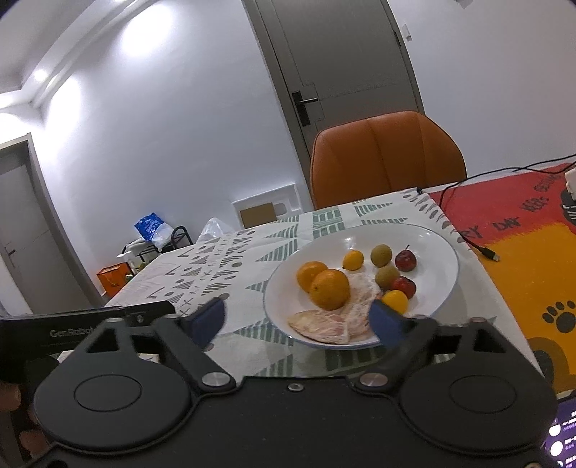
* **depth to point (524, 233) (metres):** 0.3
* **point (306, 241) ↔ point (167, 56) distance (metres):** 1.9
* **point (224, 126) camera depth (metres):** 1.6
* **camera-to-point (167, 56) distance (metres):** 1.4
